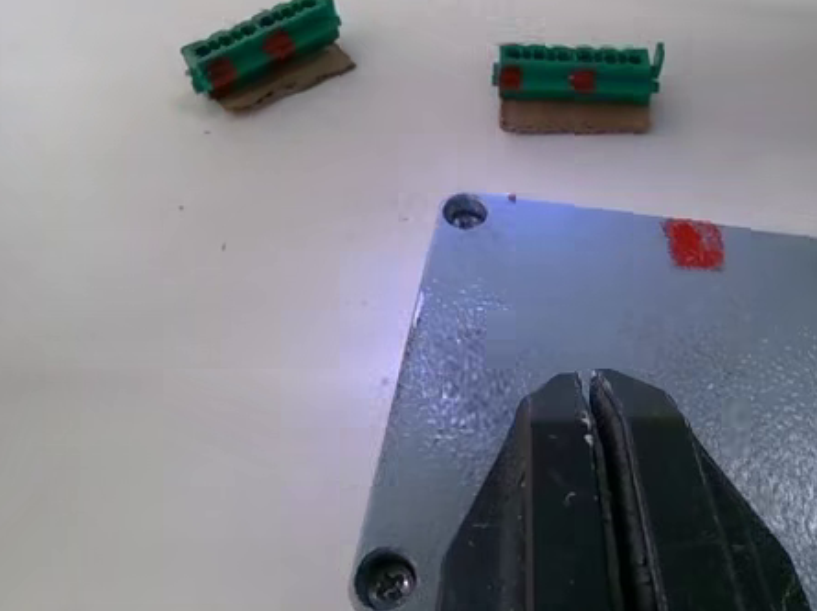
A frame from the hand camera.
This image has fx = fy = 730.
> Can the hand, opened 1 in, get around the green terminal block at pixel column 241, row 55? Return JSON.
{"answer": true}
